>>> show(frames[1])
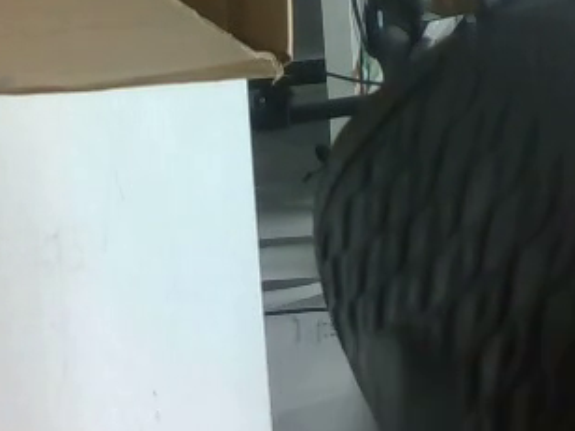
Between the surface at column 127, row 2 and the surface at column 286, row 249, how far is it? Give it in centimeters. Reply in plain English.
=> Straight-line distance, the surface at column 286, row 249 to the surface at column 127, row 2: 121.2 cm.
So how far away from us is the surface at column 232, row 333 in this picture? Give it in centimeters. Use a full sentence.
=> The surface at column 232, row 333 is at a depth of 73.8 cm.
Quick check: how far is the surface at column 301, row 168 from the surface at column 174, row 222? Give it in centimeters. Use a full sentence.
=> The distance from the surface at column 301, row 168 to the surface at column 174, row 222 is 183.0 cm.
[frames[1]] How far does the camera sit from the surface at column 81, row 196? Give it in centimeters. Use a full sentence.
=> The surface at column 81, row 196 lies at roughly 53.2 cm from the camera.
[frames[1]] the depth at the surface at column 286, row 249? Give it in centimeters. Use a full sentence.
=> In camera coordinates, the surface at column 286, row 249 has a depth of 151.0 cm.
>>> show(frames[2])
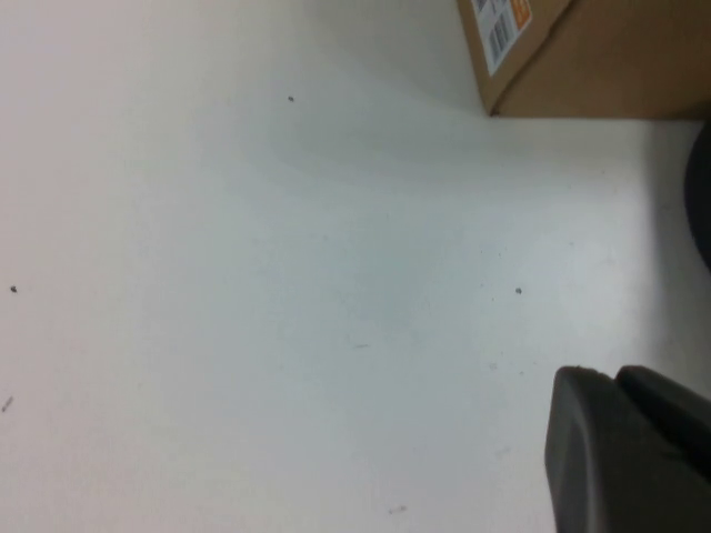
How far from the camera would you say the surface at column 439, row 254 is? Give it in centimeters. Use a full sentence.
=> From where the picture was taken, the surface at column 439, row 254 is about 35.4 cm away.
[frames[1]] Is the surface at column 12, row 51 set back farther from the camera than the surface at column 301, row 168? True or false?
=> false
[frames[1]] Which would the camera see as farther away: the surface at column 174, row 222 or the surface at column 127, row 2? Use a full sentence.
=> Seen from the camera, of the surface at column 174, row 222 and the surface at column 127, row 2 the further one is the surface at column 174, row 222.
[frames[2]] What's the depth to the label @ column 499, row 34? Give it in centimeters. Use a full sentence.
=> As far as I can tell, the label @ column 499, row 34 is 37.1 cm from the camera.
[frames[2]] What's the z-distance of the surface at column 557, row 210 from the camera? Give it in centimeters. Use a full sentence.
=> From the lens, the surface at column 557, row 210 is about 38.4 cm away.
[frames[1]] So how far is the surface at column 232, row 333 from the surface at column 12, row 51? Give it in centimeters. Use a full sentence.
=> As the crow flies, the surface at column 232, row 333 to the surface at column 12, row 51 is 40.0 cm.
